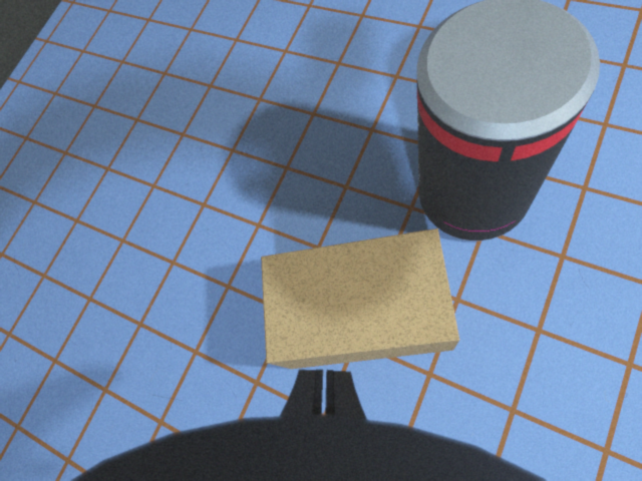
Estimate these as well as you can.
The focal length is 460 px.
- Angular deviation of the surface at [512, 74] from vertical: 90 degrees
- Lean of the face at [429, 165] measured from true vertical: 0 degrees
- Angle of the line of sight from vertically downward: 23 degrees
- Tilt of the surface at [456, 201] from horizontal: 90 degrees
